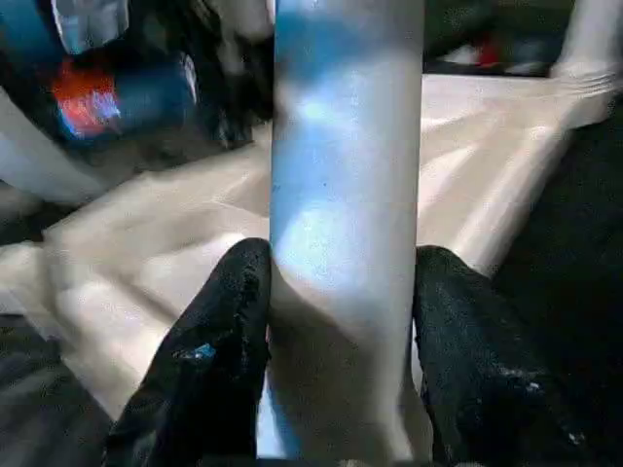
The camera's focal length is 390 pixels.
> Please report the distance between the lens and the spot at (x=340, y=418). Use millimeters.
About 93mm from the camera.
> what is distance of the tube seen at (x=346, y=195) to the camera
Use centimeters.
Approximately 9.8cm.
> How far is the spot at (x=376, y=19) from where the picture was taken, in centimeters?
The spot at (x=376, y=19) sits about 9.3cm away.
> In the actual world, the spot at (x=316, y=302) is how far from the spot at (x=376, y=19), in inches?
About 2.8in apart.
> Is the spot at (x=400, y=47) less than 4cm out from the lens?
No.
